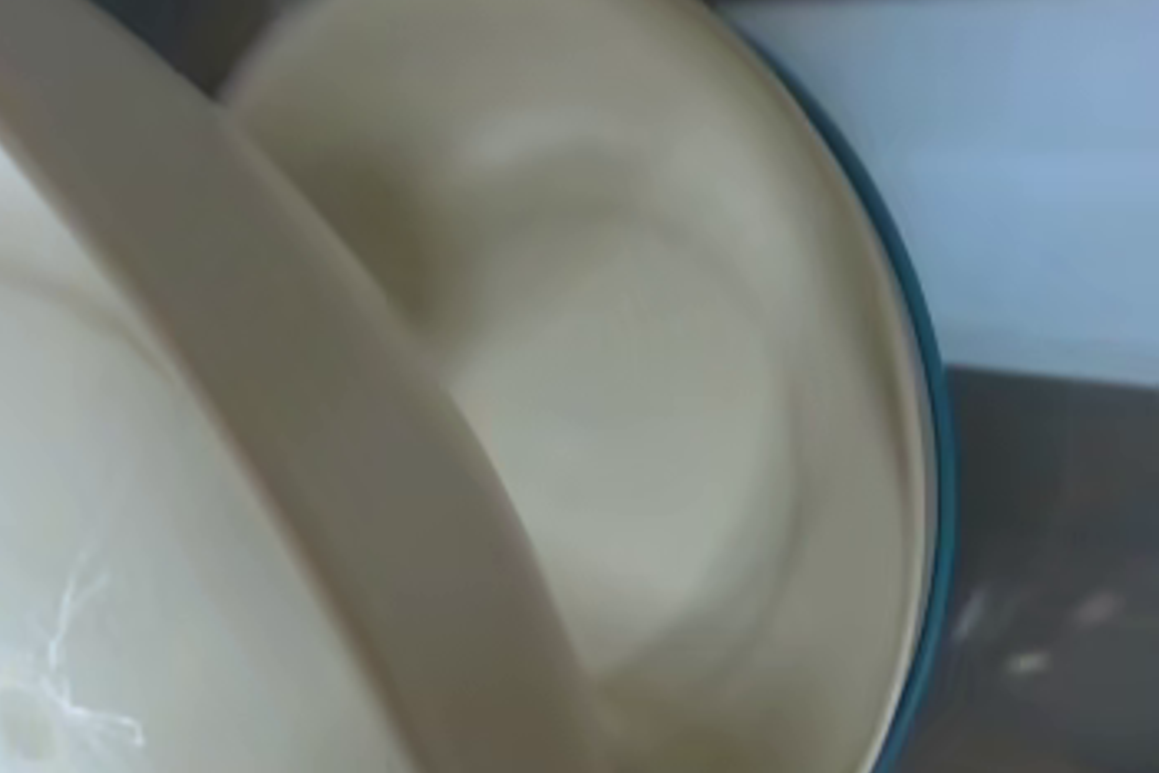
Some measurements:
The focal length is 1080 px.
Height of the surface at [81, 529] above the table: 16 cm
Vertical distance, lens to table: 23 cm
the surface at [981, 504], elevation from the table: 0 cm
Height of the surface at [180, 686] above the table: 15 cm
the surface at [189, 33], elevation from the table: 0 cm
